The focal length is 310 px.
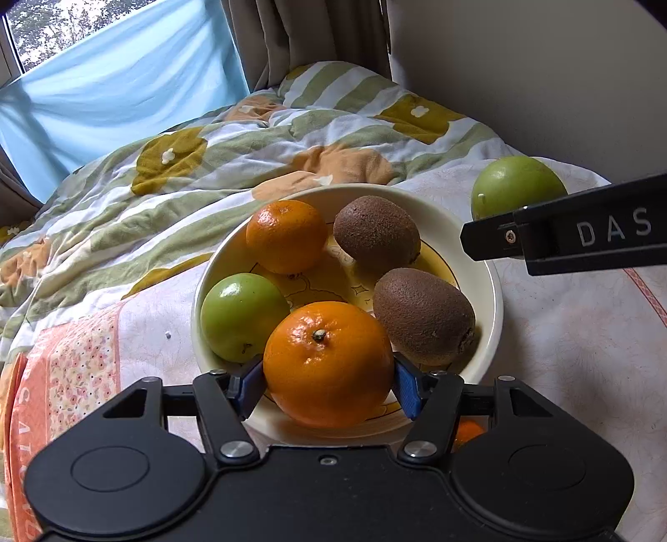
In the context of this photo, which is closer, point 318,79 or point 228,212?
point 228,212

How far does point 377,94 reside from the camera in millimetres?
809

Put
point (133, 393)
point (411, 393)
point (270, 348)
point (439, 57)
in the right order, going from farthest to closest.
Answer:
point (439, 57)
point (270, 348)
point (411, 393)
point (133, 393)

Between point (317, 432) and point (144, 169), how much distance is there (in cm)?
89.4

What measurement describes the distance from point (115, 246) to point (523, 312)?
0.763 m

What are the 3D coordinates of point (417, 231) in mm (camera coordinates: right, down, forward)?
(63, -41, 212)

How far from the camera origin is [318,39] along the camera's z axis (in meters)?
0.880

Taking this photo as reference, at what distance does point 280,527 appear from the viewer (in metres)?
0.041

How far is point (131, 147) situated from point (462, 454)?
1.103 meters

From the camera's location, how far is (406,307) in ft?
0.552

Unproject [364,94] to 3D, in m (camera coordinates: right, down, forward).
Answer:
(0.110, -0.599, 0.820)

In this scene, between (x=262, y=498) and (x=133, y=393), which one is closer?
(x=262, y=498)

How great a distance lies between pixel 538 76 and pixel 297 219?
0.860 metres

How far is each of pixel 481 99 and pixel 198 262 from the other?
3.198 ft

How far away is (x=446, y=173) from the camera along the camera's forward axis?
0.998 feet

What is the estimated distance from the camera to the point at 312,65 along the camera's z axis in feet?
2.874

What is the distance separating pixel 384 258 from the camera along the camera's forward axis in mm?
203

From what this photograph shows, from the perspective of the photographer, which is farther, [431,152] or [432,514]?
[431,152]

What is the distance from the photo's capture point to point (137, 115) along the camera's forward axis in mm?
1007

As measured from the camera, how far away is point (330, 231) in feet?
0.842

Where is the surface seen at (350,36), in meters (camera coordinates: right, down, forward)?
(0.089, -1.044, 0.968)

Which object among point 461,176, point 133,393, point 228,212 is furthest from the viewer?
point 228,212

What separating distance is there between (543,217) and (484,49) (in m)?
1.018
